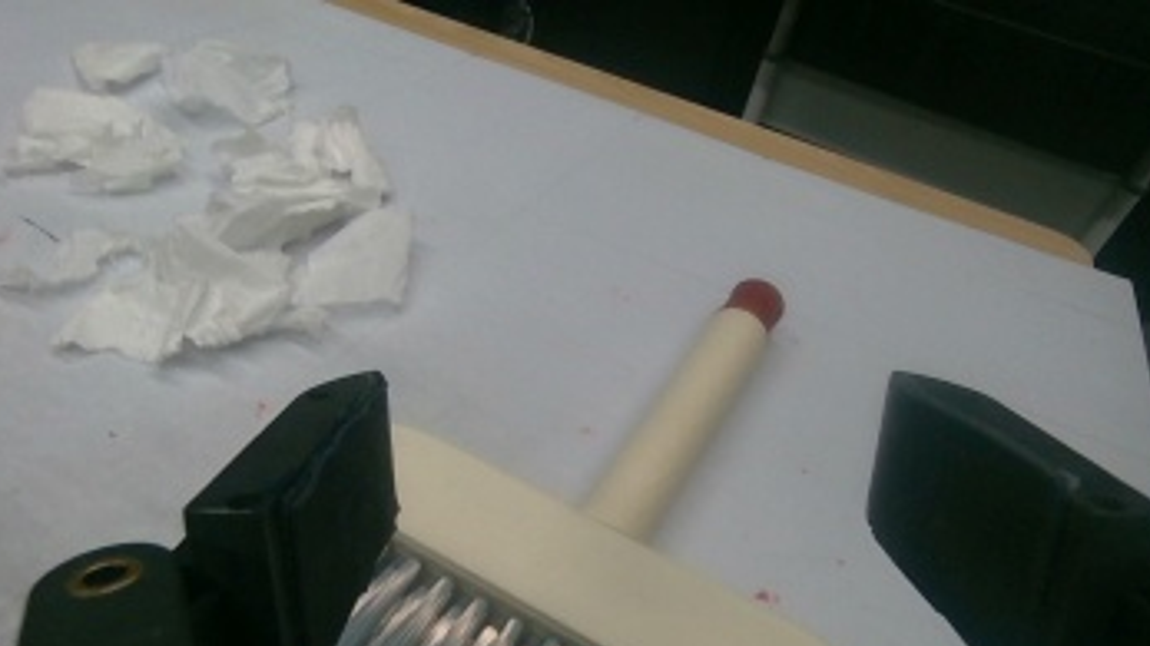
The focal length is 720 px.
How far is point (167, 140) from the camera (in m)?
0.324
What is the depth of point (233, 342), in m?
0.239
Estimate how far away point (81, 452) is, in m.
0.198
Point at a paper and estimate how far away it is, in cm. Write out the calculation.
Position in the image: (223, 74)
Edge pixels: (162, 67), (286, 93)
Apparent span = √((286 − 162)² + (93 − 67)²) = 127 px
Real span ≈ 6.8 cm
Distance = focal length × real span ÷ apparent span = 720 × 6.8 ÷ 127 = 38.6 cm
